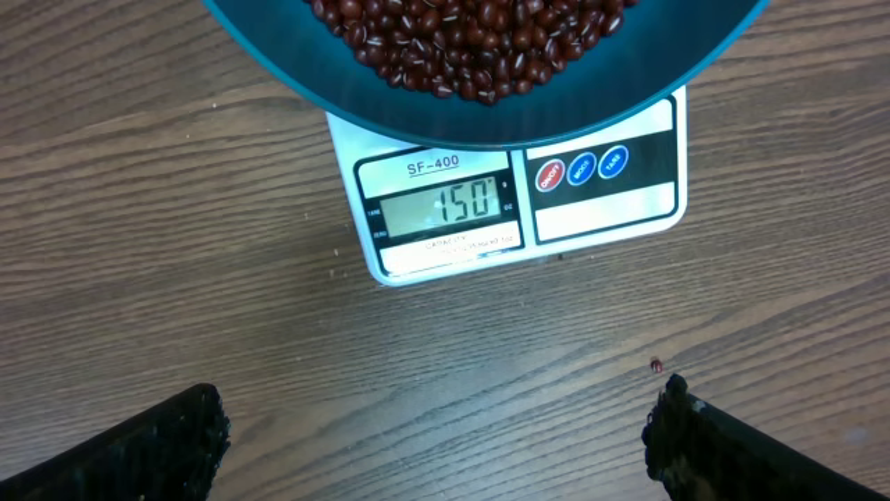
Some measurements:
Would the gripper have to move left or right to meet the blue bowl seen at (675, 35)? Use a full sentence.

Measured against the claw, the blue bowl seen at (675, 35) lies right.

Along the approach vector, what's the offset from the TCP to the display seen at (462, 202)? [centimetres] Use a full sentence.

The display seen at (462, 202) lies ahead of the gripper tips, along the gripper axis, by 12 centimetres.

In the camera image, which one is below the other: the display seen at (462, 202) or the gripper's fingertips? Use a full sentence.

The gripper's fingertips appear below the display seen at (462, 202) in the camera image.

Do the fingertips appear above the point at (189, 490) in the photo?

Yes.

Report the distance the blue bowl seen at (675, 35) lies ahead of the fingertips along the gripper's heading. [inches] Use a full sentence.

The along-axis distance from the fingertips to the blue bowl seen at (675, 35) works out to 3 inches.

